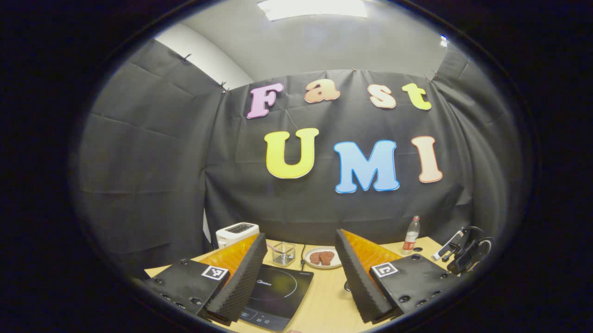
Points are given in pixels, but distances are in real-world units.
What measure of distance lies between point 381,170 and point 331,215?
1.358 feet

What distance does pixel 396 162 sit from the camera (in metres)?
0.725

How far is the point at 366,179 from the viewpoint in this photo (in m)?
0.765

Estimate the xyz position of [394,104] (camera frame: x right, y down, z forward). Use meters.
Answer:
(0.691, -0.512, 0.774)

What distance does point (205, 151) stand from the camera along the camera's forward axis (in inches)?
40.73

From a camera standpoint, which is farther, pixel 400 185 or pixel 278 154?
pixel 278 154

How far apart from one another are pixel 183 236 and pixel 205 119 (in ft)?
3.509

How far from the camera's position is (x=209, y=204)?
0.978 meters

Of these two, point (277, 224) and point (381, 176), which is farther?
point (277, 224)

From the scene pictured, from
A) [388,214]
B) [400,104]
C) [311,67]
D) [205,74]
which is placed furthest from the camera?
[311,67]

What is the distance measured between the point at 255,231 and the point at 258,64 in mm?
2850

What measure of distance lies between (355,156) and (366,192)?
9.65 inches

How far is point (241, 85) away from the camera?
6.648 feet

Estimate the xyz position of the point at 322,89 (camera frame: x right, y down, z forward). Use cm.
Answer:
(19.0, -65.9, 93.1)

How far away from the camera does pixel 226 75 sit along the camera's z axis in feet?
5.448

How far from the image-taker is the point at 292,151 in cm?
90.3

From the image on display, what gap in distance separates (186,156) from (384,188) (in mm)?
1322

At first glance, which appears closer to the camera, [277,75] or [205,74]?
[205,74]

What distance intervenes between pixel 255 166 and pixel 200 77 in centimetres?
113.9

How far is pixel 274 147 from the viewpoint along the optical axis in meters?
0.931

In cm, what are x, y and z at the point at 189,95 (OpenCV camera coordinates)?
(-87.8, -68.9, 83.5)

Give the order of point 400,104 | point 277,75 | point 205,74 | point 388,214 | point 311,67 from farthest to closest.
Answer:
point 277,75
point 311,67
point 205,74
point 400,104
point 388,214

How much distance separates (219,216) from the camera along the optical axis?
0.956 metres
